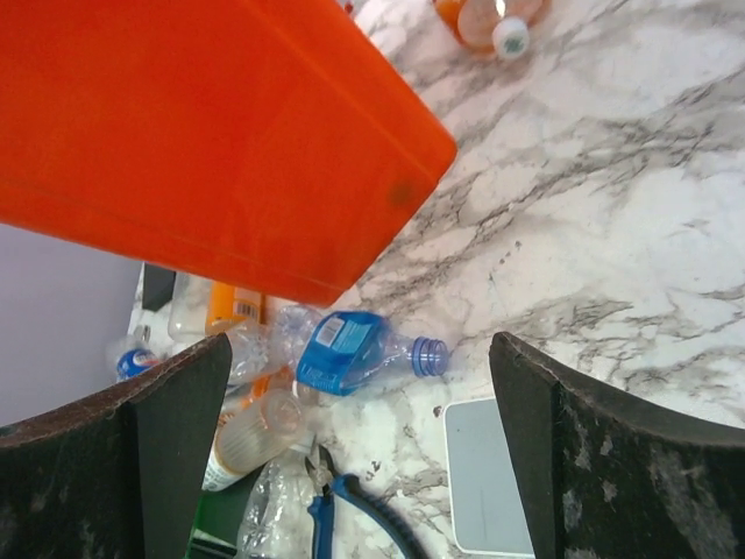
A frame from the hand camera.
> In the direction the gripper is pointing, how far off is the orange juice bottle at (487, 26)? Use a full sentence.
Only counting the approach direction, the orange juice bottle at (487, 26) is forward of the fingertip plane by 38.4 centimetres.
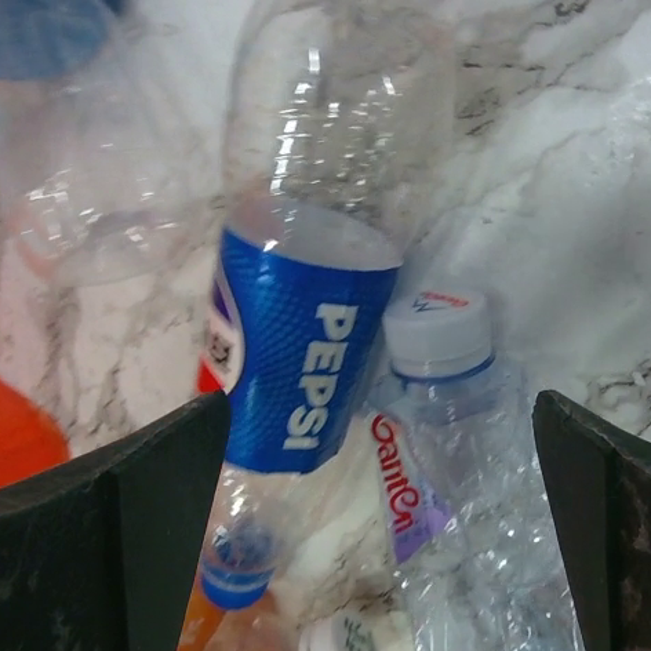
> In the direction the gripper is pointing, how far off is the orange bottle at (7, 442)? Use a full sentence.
Only counting the approach direction, the orange bottle at (7, 442) is forward of the fingertip plane by 5.2 centimetres.
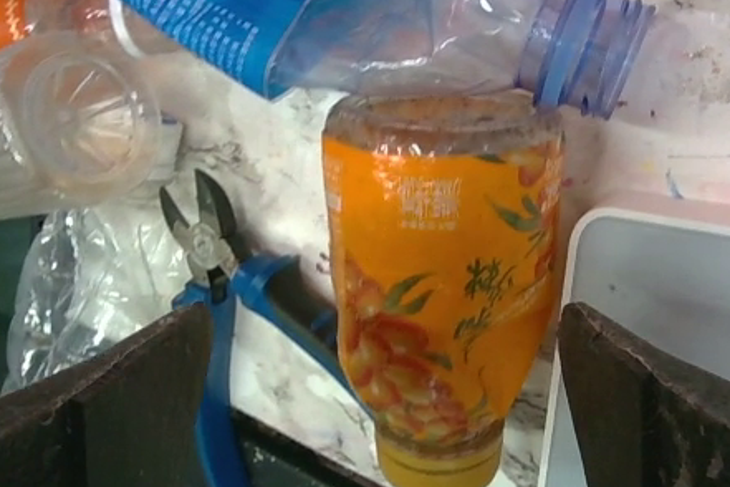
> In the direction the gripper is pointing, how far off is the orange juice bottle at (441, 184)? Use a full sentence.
Only counting the approach direction, the orange juice bottle at (441, 184) is forward of the fingertip plane by 2.0 centimetres.
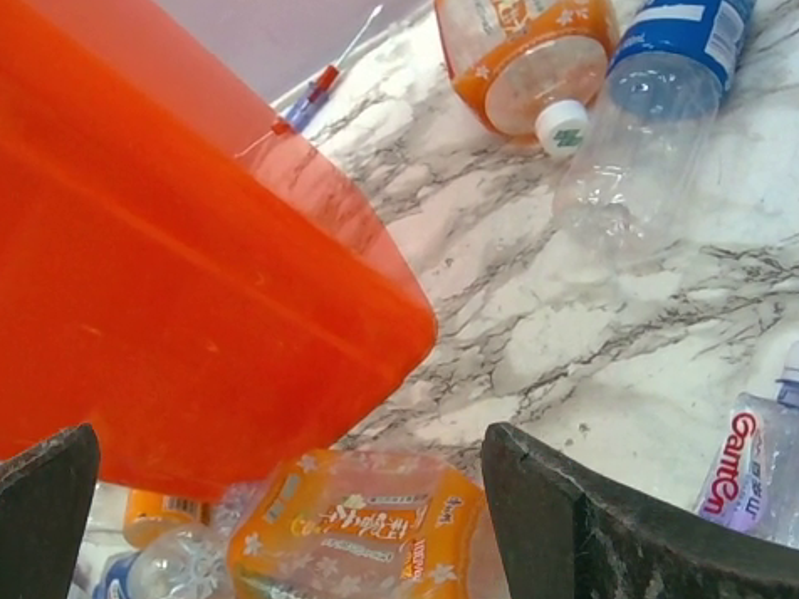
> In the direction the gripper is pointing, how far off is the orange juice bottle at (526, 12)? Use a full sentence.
Only counting the approach direction, the orange juice bottle at (526, 12) is forward of the fingertip plane by 36.1 centimetres.
